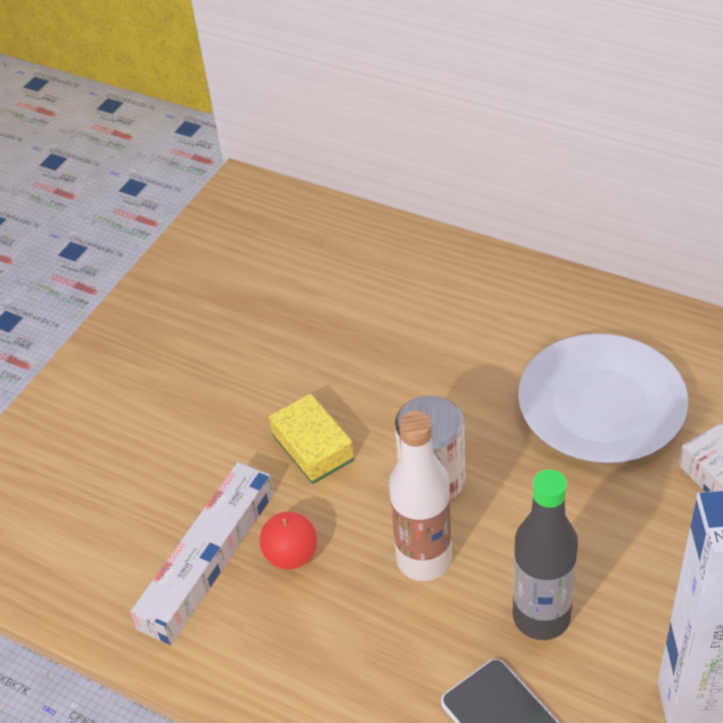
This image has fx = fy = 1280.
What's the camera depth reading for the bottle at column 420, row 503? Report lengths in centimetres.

I'd say 126 cm.

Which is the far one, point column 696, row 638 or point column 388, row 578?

The more distant is point column 388, row 578.

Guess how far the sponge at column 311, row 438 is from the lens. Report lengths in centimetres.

It's about 145 cm away.

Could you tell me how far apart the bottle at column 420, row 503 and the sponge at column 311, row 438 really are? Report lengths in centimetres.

Around 23 cm, point to point.

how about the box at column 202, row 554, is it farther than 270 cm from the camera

no

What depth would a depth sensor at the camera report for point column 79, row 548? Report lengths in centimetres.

Maybe 142 cm.

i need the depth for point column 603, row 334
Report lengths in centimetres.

Estimated at 155 cm.

